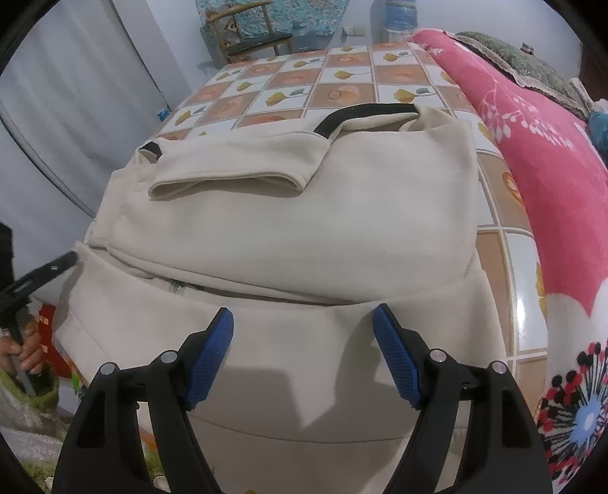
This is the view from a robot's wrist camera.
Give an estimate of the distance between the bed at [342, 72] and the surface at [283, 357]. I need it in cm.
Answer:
45.3cm
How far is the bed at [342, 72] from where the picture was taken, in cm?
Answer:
33.7cm
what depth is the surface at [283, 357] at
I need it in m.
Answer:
0.137m
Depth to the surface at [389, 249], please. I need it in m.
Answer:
0.131m
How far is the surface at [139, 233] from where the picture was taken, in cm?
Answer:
21.5cm
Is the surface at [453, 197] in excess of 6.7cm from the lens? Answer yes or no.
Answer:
yes
